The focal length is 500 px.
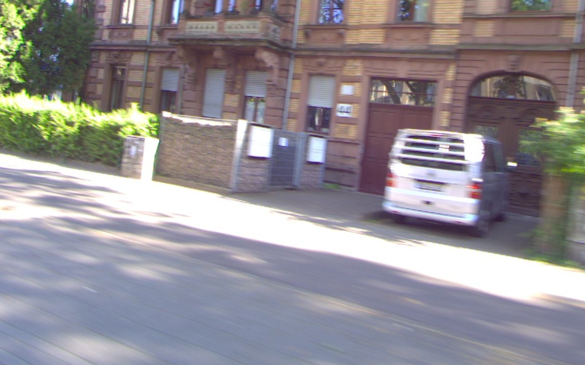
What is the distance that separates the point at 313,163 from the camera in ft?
49.7

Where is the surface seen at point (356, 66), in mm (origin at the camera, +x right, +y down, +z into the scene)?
(2149, -3717, 16445)

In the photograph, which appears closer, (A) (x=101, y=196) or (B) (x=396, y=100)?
(A) (x=101, y=196)

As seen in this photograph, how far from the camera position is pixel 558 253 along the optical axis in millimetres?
7971

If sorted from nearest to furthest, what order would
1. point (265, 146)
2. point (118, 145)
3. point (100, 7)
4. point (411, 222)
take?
point (411, 222), point (265, 146), point (118, 145), point (100, 7)

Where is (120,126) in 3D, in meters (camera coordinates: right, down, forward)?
(-4.56, -1.45, 13.57)

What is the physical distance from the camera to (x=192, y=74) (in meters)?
19.4

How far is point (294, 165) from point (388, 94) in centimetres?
569

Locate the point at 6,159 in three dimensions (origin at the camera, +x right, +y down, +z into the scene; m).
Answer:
(-8.15, -0.66, 14.80)

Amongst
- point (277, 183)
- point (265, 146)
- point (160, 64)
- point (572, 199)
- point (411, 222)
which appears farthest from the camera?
point (160, 64)

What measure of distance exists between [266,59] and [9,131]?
8.32 metres

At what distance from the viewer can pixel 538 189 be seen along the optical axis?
13.9m

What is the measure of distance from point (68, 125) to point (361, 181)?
29.7 ft

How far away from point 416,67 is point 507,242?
24.1 feet

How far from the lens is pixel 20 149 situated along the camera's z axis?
52.3ft

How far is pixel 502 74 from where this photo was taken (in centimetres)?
1446

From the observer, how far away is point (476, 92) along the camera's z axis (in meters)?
16.1

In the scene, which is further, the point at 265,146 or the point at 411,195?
the point at 265,146

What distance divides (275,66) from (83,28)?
8552 mm

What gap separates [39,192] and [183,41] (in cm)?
1049

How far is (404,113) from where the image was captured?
15803mm

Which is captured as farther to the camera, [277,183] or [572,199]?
[277,183]

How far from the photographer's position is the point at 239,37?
1731cm
